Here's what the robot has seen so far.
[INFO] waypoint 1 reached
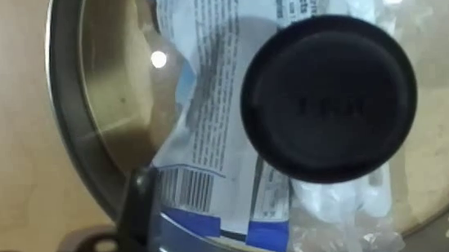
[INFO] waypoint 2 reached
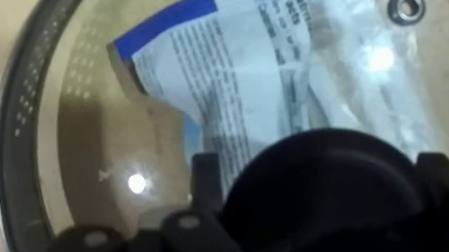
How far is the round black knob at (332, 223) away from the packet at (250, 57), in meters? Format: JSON {"result_m": 0.084}
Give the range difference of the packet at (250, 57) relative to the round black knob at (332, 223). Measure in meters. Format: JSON {"result_m": 0.067}
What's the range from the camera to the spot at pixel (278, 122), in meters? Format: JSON {"result_m": 0.214}
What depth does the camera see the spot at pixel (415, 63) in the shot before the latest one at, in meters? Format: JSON {"result_m": 0.263}
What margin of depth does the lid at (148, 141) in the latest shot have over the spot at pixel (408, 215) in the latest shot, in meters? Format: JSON {"result_m": 0.099}
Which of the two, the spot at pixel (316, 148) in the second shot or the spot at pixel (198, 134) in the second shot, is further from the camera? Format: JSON {"result": "spot at pixel (198, 134) in the second shot"}
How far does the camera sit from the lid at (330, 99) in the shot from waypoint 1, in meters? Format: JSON {"result_m": 0.181}
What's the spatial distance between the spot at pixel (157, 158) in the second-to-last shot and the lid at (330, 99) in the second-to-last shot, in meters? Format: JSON {"result_m": 0.103}
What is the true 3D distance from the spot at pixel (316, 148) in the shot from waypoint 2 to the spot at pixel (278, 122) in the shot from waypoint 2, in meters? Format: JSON {"result_m": 0.066}
